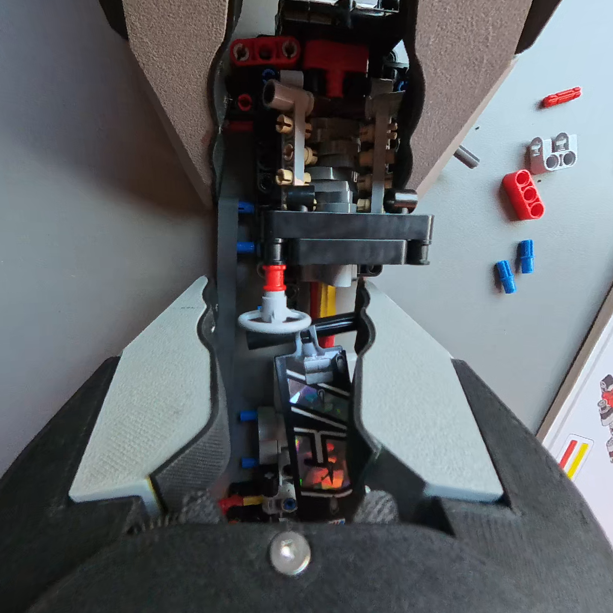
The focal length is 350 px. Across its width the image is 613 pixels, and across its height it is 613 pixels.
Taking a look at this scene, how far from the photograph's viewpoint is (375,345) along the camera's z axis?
9.8 cm

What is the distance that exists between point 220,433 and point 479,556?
5.1cm

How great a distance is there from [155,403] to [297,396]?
5.0cm

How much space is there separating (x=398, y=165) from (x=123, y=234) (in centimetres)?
11.1

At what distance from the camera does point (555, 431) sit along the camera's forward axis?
7.48 inches

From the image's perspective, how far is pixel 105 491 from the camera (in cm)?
5.8

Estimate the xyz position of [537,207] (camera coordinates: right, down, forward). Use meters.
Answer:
(0.104, -0.045, 0.164)

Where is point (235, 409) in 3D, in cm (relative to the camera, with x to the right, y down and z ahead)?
(-3.5, 5.0, 16.2)

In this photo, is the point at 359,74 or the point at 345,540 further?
the point at 359,74

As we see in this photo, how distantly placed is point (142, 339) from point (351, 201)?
0.082 meters

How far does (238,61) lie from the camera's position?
114 mm

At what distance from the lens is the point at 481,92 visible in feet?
0.307

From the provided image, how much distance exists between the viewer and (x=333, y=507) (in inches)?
4.52

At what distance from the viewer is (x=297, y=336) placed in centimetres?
11.7

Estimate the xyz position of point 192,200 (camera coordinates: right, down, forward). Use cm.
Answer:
(-4.9, -4.5, 14.4)

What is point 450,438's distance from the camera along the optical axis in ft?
0.237

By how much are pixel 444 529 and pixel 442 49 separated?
102 millimetres

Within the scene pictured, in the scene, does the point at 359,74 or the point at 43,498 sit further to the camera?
the point at 359,74

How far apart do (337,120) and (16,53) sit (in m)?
0.123

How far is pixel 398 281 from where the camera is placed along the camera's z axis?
0.166 m
